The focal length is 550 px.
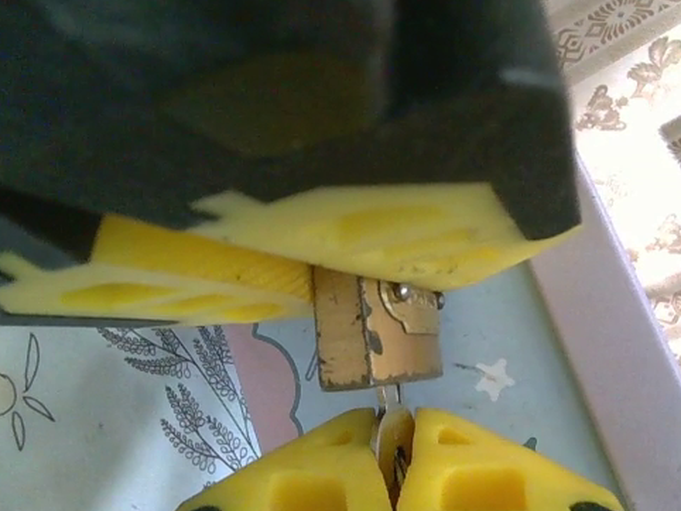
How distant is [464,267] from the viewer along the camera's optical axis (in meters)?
0.069

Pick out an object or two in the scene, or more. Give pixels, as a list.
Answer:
- key (386, 403)

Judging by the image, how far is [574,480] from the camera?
0.067 meters

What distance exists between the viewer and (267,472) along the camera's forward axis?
0.074m

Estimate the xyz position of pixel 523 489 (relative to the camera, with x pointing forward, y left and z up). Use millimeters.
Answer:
(67, -23, -29)

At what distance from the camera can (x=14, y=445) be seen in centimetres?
10.8

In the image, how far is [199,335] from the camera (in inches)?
5.93

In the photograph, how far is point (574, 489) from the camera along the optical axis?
6.5cm

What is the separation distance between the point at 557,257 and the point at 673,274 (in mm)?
518

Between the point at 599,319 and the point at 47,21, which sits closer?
the point at 47,21

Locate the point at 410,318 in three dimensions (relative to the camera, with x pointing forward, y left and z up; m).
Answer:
(0.079, -0.010, -0.009)

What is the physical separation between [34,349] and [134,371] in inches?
0.88

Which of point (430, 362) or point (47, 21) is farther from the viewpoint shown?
point (430, 362)

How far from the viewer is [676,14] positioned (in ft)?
1.453

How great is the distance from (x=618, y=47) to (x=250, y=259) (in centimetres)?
52.3

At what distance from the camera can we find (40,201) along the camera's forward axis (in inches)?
1.46

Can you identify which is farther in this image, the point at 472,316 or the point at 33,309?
the point at 472,316
